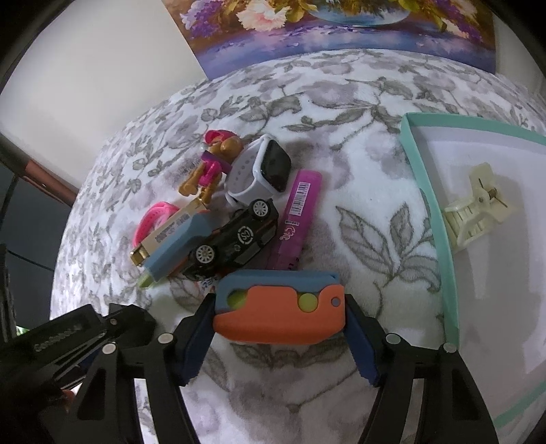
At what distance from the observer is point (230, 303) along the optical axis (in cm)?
10.3

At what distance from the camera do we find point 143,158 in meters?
0.282

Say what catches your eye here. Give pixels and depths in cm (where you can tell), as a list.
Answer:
- black toy car [235,235]: 12.1 cm
- purple tube [297,214]: 14.0 cm
- mint-rimmed tray [430,204]: 10.4 cm
- white smartwatch [262,174]: 14.0 cm
- flower painting [341,27]

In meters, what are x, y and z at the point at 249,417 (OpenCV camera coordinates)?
(-0.019, 0.127, 0.110)

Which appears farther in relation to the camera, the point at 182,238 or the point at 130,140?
the point at 130,140

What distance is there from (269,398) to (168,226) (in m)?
0.154

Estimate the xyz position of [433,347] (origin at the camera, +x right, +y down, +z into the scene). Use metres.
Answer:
(0.097, 0.066, 0.091)

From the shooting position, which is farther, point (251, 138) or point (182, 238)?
point (251, 138)

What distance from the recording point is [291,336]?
9.7 centimetres

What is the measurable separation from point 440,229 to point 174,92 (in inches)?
21.91

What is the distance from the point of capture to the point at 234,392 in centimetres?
12.1

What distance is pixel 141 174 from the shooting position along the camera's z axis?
0.262m

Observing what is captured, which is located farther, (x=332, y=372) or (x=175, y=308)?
(x=175, y=308)

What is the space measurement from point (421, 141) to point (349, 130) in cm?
6.7

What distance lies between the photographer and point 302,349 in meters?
0.120

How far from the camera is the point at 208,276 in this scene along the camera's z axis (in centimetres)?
11.4

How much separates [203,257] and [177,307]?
3.27 inches

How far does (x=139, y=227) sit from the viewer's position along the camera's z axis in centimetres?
19.5
